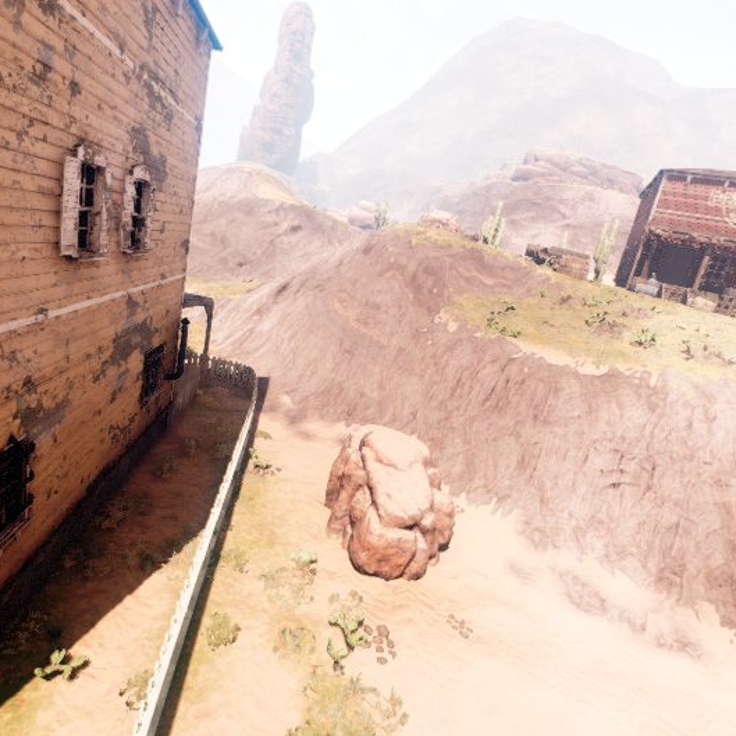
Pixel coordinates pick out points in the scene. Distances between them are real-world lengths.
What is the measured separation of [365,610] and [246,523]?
3451mm

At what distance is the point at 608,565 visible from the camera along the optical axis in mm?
11849

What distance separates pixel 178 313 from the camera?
13.0 meters

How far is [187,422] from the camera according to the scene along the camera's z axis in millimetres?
14981

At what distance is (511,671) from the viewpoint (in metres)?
8.40

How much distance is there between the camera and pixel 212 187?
58976 millimetres

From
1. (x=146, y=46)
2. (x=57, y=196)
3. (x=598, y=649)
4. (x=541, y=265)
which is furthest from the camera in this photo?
(x=541, y=265)

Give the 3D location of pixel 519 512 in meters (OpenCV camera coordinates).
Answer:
(4.40, 4.19, 13.18)

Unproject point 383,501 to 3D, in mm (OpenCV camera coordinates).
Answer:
(337, 3027, 10263)

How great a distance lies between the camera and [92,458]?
29.1 feet

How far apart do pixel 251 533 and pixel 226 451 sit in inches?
149

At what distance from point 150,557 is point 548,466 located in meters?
10.9

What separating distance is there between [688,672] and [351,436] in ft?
30.1

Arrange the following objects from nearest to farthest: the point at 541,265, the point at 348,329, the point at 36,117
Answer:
the point at 36,117
the point at 348,329
the point at 541,265

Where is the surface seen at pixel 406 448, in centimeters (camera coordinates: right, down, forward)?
(103, 215, 1206)

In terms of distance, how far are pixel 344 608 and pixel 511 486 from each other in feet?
22.9

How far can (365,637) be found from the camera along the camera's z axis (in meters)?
8.16

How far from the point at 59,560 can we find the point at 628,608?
12354mm

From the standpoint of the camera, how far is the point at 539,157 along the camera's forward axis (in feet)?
216

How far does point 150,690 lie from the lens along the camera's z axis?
5786 mm

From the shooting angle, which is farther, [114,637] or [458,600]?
[458,600]

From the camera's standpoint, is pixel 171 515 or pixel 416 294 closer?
pixel 171 515

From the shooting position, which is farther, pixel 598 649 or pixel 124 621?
pixel 598 649
